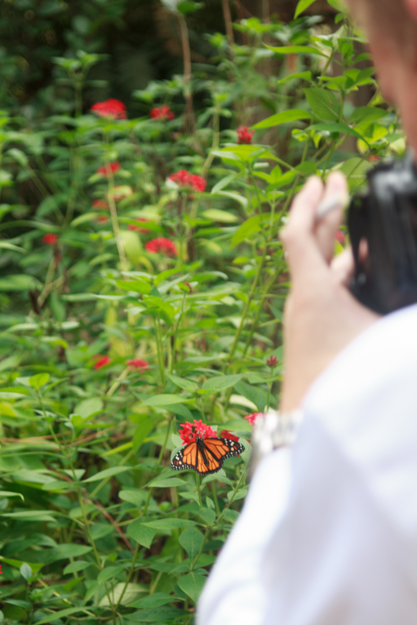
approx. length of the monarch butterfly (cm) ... 9.0
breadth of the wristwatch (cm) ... 3.3
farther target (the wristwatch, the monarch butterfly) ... monarch butterfly
